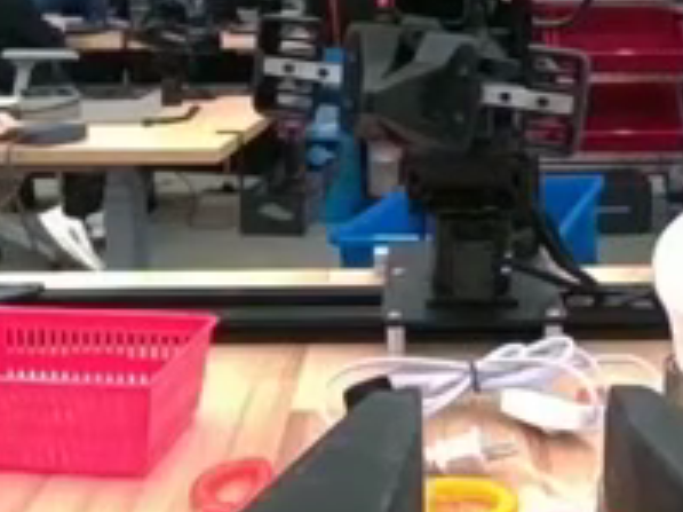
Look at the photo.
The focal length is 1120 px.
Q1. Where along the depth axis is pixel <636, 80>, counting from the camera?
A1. 414.5 centimetres.

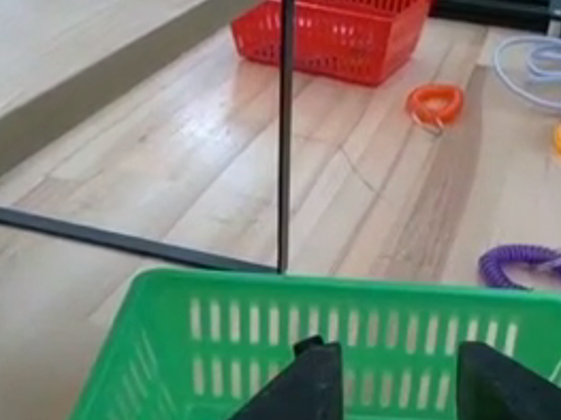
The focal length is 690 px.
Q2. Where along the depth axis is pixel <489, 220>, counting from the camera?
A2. 38.5 centimetres.

